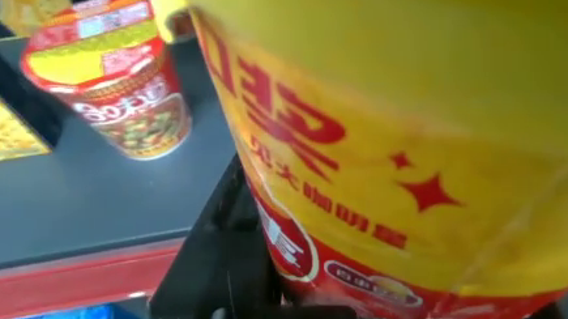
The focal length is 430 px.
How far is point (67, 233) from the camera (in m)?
0.311
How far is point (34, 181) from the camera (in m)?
0.337
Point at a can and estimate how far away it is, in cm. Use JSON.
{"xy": [97, 59], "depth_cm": 27.1}
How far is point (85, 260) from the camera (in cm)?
30.2
